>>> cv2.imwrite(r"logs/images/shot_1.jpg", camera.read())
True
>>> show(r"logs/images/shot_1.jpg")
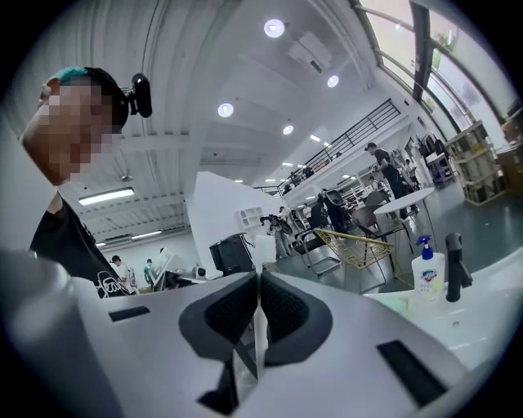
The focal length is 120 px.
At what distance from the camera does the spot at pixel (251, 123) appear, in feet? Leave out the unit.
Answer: 15.6
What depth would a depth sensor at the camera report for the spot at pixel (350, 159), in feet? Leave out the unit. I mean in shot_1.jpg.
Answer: 14.4
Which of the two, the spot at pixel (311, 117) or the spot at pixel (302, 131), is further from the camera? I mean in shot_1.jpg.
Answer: spot at pixel (302, 131)
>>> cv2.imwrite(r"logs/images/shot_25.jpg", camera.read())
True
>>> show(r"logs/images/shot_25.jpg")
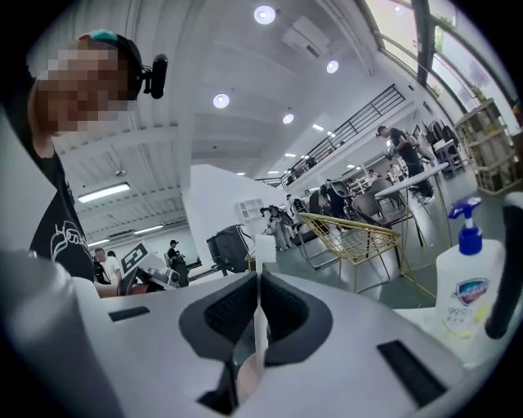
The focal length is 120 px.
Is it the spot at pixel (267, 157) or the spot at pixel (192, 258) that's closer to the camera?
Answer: spot at pixel (192, 258)
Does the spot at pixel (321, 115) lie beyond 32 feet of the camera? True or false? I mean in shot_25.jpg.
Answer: False.
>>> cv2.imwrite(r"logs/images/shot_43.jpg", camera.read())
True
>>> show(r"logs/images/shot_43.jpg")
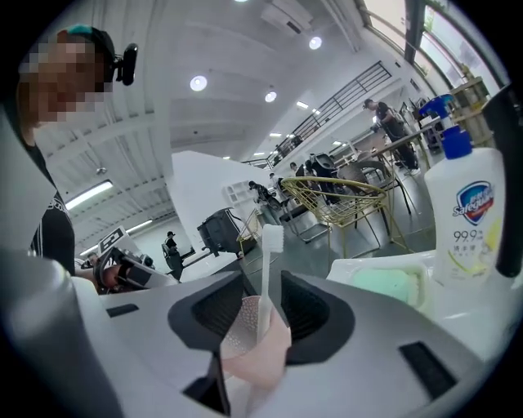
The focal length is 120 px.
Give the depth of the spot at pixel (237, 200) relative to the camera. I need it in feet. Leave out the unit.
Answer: 12.5
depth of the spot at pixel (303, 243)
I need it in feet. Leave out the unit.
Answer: 5.3
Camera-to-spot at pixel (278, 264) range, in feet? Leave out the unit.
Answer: 4.5
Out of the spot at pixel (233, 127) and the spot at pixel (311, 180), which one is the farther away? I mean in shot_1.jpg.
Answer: spot at pixel (311, 180)
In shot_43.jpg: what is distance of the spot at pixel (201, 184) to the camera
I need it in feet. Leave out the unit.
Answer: 11.0
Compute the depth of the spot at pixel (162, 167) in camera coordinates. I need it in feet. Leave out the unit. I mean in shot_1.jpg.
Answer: 6.0
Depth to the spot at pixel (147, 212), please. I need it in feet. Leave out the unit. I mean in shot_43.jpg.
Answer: 11.3
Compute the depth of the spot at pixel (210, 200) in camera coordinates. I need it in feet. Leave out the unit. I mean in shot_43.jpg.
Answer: 11.1
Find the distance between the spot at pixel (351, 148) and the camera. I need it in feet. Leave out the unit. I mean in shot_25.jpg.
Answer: 13.3
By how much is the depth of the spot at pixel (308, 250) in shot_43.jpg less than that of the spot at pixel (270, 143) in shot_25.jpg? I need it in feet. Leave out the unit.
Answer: 17.5
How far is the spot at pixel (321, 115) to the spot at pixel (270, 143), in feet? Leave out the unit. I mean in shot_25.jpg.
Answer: 10.5
